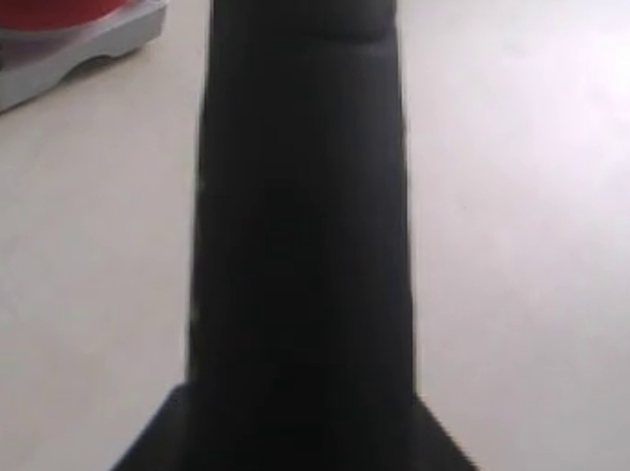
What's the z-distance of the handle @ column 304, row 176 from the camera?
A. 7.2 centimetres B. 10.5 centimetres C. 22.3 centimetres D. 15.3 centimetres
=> A.
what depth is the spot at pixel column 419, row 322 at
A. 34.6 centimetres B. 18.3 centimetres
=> A.
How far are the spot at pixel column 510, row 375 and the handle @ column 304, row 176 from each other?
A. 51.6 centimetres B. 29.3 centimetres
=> B.
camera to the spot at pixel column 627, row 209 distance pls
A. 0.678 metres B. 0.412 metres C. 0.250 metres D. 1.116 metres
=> B.
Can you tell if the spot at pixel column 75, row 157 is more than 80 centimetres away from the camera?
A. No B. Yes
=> A.
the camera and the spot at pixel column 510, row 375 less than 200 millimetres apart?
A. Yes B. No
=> B.
